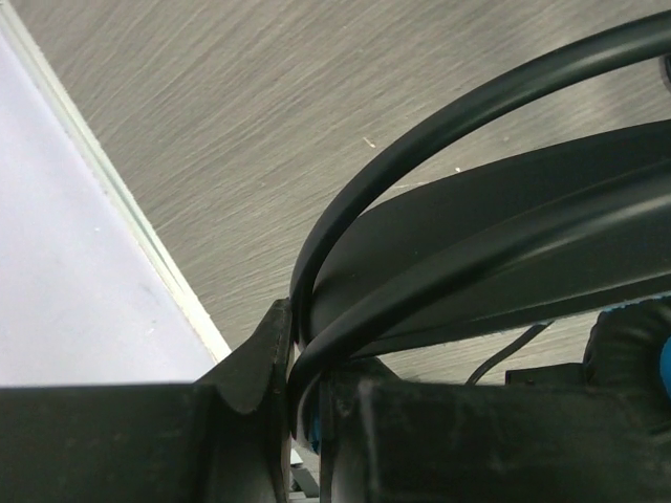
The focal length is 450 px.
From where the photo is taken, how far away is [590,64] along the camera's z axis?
0.08 meters

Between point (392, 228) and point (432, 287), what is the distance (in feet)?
0.09

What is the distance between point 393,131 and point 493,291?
268 millimetres

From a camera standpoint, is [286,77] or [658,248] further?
[286,77]

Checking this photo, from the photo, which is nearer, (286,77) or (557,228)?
(557,228)

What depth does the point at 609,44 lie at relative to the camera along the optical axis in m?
0.08

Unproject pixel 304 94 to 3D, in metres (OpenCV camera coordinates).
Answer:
(-0.024, -0.119, 0.343)

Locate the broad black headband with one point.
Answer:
(548, 210)

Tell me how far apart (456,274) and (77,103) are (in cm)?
46.4

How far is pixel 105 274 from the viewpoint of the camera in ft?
1.59

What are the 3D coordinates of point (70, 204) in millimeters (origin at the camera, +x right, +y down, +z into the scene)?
(-291, -51, 480)

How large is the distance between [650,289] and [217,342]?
19.35 inches

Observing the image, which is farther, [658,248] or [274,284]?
[274,284]

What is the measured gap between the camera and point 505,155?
315mm

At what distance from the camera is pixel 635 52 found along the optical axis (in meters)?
0.08

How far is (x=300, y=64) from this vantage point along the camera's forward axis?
335 millimetres

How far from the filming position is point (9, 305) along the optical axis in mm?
395

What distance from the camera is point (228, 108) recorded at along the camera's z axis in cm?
36.9
